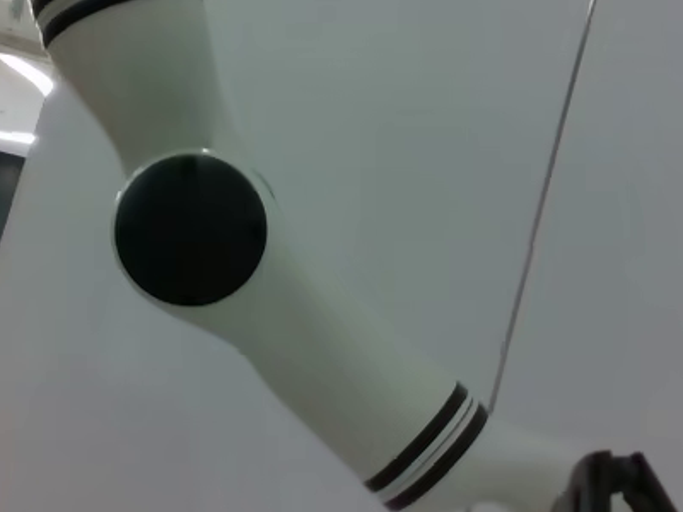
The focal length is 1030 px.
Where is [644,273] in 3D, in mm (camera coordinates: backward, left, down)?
(-733, -210, 12)

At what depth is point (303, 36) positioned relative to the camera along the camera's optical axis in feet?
2.450

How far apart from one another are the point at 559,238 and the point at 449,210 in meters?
0.078

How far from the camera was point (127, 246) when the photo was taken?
0.443m

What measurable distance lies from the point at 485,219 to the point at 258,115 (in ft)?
0.585

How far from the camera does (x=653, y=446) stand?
72.3cm

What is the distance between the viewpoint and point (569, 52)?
74.9 cm

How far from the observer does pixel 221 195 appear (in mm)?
445

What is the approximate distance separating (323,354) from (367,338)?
2.4cm

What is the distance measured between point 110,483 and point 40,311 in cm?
12.8

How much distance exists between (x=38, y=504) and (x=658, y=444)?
1.388 feet

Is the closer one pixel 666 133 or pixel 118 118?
pixel 118 118

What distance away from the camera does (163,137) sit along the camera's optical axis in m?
0.467

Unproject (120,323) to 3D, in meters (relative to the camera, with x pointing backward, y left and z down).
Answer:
(-0.718, 0.154, 0.047)

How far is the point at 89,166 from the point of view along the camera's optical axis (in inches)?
28.66

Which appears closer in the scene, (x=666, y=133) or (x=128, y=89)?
(x=128, y=89)

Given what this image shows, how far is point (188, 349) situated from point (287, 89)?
19.9cm

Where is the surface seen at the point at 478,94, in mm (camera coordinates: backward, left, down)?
(-744, -99, -116)

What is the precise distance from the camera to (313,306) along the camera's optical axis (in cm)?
46.8

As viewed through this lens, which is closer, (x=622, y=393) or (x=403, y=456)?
(x=403, y=456)

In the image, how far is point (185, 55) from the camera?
1.534 ft
